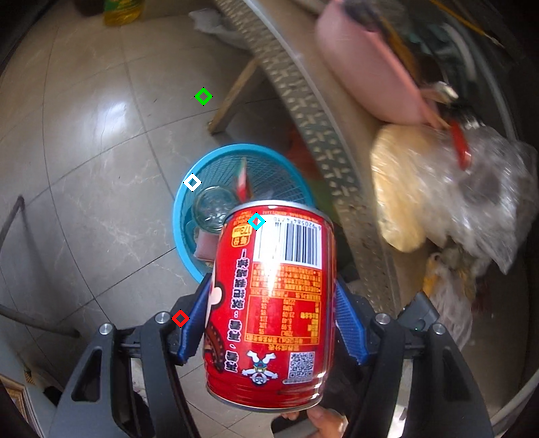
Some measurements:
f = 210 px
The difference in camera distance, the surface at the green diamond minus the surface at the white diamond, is 20.9cm.
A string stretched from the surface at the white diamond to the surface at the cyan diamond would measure 20.9cm.
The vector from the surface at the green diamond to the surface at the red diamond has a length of 58.9cm.
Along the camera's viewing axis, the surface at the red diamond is 7.8cm out.
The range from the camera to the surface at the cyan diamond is 9.5cm.
